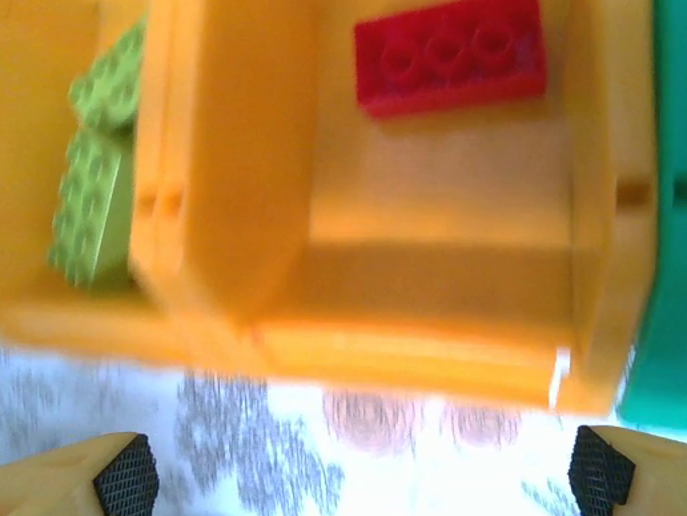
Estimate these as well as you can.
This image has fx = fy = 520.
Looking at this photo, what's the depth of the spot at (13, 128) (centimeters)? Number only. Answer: 21.7
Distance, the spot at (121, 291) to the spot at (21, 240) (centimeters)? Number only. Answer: 5.0
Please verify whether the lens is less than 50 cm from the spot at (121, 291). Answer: yes
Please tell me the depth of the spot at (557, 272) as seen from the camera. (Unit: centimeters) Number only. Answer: 17.6
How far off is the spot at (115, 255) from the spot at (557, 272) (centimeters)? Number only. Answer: 17.2
